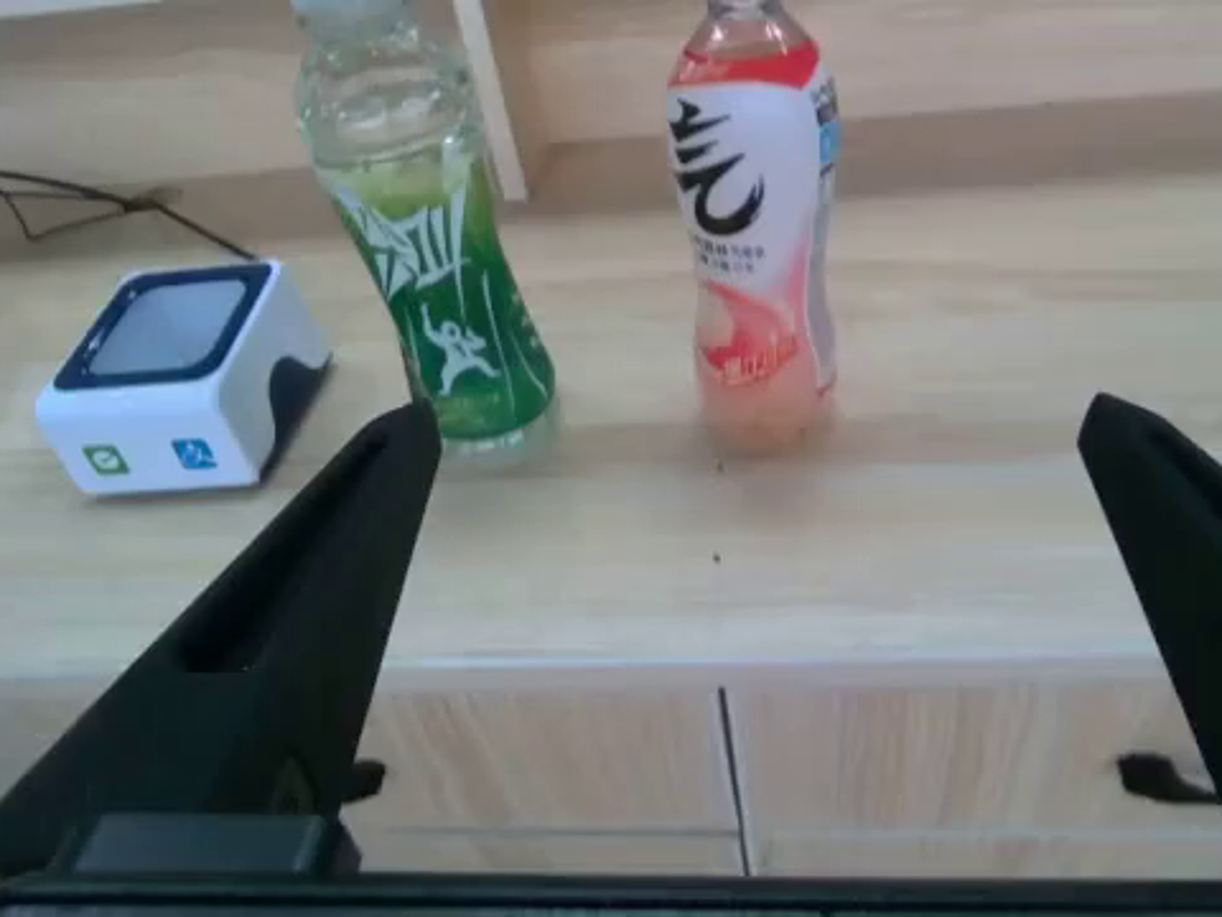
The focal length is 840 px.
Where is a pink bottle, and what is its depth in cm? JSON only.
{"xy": [754, 243], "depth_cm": 31.5}
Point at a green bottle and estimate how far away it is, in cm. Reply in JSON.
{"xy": [423, 255], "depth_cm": 32.8}
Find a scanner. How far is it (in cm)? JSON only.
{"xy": [169, 378], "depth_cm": 39.1}
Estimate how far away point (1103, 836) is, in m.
0.418
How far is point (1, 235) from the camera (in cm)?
68.0
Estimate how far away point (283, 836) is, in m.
0.060
